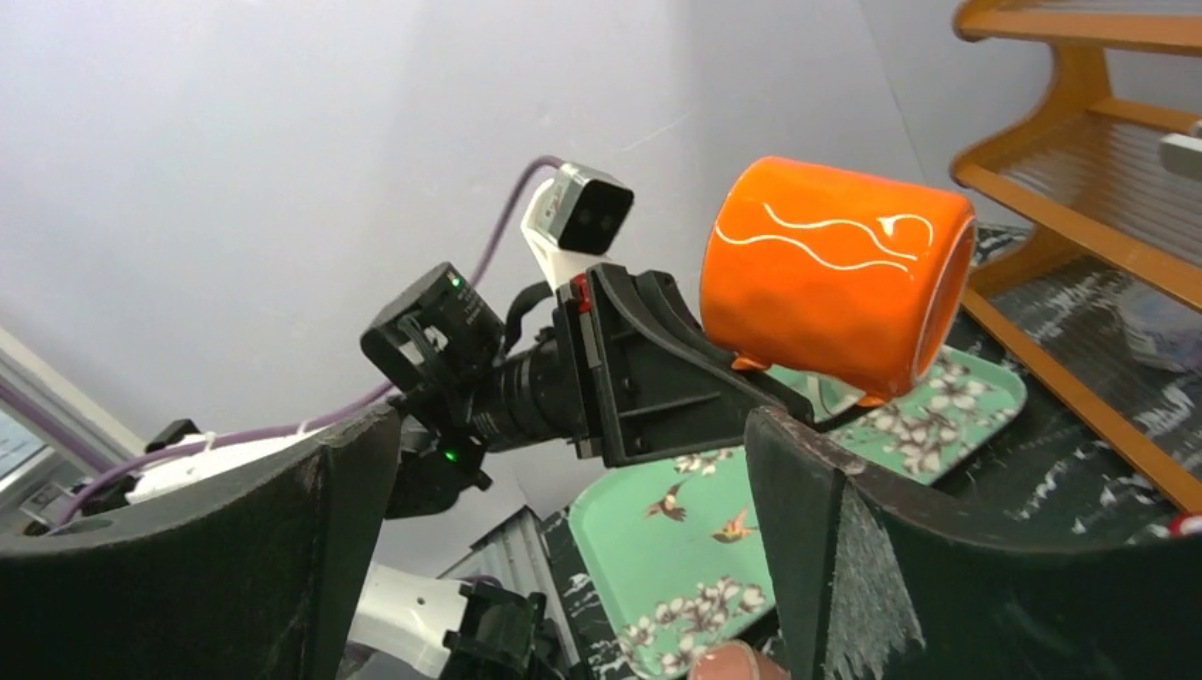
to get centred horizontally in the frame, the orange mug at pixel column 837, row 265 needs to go left.
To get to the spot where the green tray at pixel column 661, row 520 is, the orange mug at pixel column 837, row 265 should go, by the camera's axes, 0.019 m to the left, 0.225 m down and 0.466 m forward.
